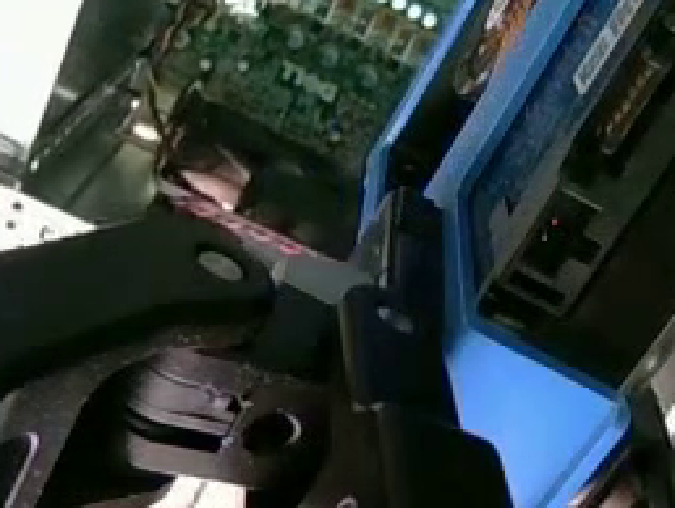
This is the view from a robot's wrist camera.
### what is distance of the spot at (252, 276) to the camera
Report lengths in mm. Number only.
112

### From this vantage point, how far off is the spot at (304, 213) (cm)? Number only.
39.4

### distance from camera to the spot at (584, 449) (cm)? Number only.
13.3

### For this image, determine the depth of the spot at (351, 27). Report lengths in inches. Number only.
18.2

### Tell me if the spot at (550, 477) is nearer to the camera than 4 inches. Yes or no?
No.

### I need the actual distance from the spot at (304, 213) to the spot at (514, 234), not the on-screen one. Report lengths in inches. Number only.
10.3

